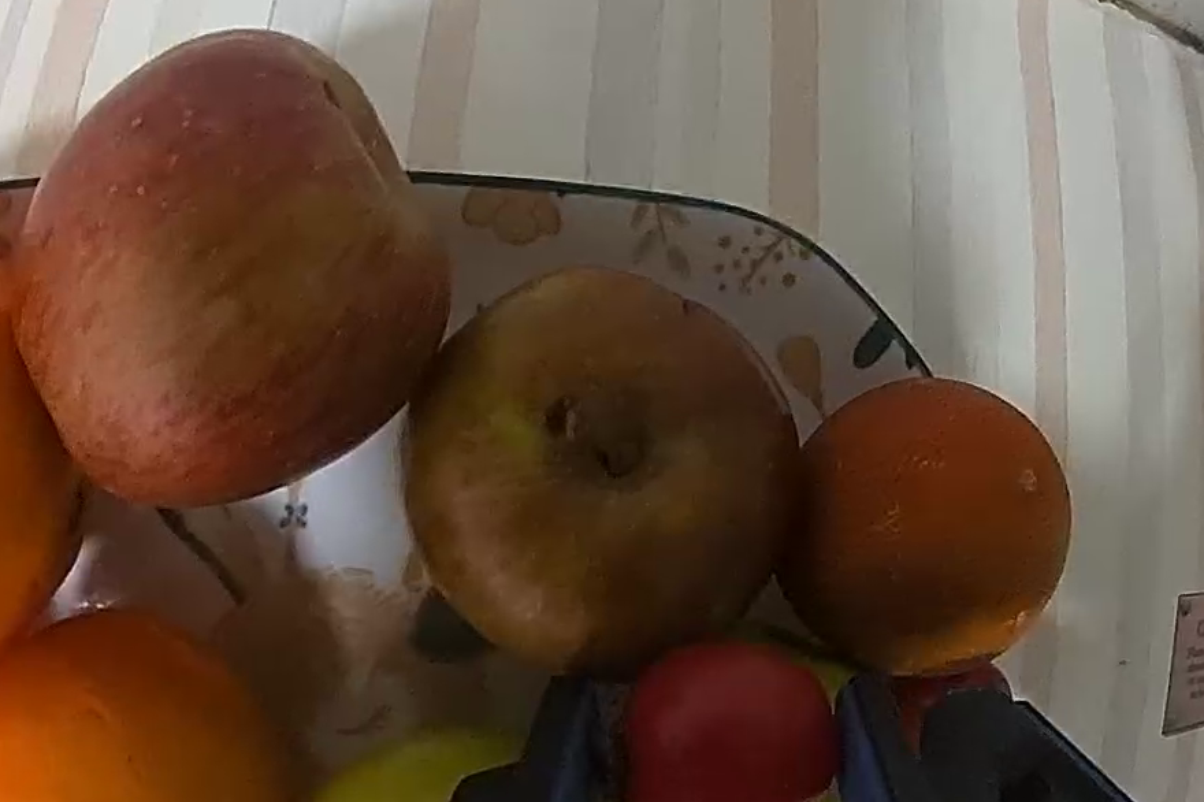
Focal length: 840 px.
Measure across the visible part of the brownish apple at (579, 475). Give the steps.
True size: about 6.0 cm
Edges: (420, 546), (778, 388)
Size in pixels = sqrt((778 - 420)^2 + (546 - 388)^2) = 391 px
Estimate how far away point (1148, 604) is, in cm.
23.9
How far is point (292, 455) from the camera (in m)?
0.099
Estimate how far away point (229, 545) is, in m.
0.147
